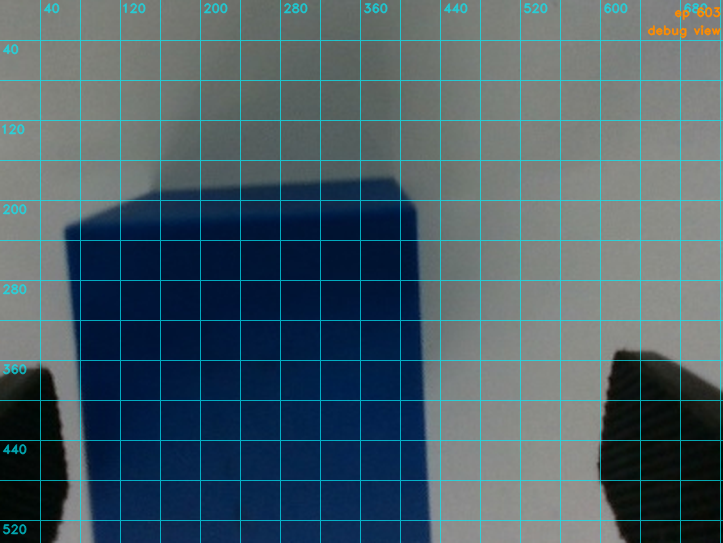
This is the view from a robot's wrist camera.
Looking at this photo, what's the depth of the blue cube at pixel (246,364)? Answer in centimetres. The depth is 12.2 centimeters.
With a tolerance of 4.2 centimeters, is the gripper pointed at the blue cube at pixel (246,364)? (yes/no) yes
